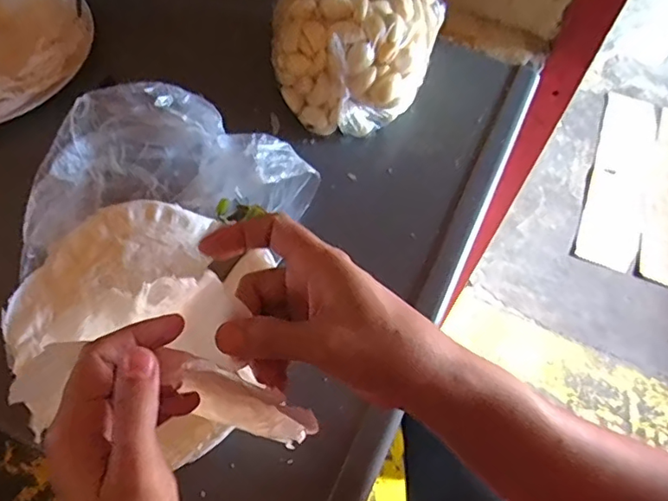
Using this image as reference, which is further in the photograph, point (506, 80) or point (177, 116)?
point (506, 80)

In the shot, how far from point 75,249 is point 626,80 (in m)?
1.87

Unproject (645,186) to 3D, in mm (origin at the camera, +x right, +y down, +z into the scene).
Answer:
(830, -169, 1579)

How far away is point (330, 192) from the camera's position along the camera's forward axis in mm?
497

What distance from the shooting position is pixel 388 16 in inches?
18.83

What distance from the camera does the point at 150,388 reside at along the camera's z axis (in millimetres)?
236

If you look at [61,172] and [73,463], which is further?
[61,172]

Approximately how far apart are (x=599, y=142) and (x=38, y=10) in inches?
62.32

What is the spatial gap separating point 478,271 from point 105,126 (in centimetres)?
111.4

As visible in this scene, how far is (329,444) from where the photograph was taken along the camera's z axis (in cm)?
38.3

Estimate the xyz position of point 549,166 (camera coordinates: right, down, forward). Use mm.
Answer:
(591, -230, 1608)

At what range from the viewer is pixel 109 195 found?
0.47m

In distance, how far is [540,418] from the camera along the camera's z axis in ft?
1.00

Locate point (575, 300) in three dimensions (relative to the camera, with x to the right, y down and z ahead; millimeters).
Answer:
(581, 124, 1394)

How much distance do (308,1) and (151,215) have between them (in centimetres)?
23.6

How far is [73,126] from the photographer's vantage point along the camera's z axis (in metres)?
0.44

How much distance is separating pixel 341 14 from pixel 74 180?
26.7 centimetres

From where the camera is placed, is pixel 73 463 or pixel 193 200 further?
pixel 193 200

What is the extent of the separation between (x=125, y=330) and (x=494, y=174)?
0.36m

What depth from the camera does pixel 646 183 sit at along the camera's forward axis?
1.58 m

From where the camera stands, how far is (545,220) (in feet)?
4.98

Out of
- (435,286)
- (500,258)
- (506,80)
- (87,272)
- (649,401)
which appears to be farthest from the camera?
(500,258)

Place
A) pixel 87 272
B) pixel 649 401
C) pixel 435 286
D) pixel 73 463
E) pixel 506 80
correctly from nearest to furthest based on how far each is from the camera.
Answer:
pixel 73 463, pixel 87 272, pixel 435 286, pixel 506 80, pixel 649 401
